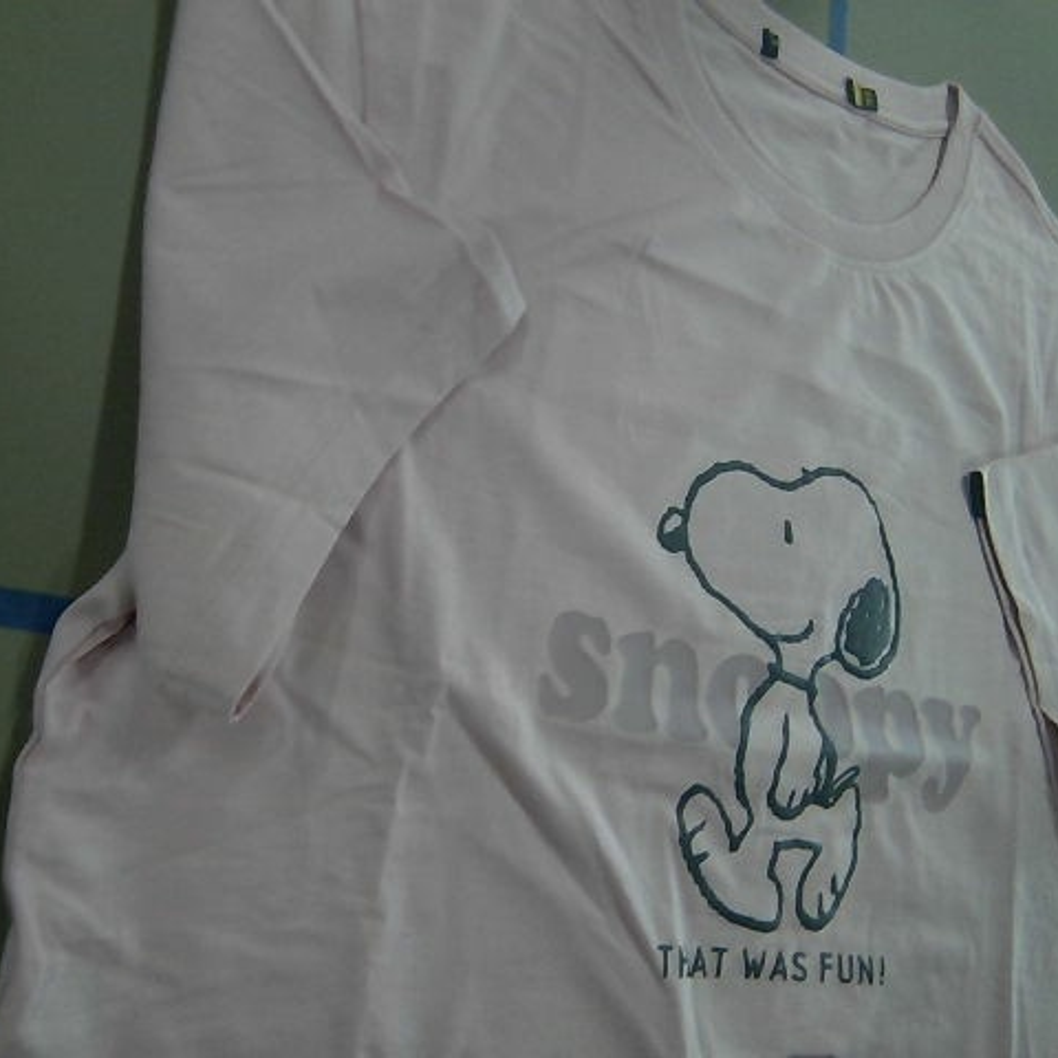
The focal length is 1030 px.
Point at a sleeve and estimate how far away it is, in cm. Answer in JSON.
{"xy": [318, 303], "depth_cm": 30.1}
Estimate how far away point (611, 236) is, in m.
0.357
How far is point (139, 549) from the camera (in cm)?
25.7
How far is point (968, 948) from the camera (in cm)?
40.0
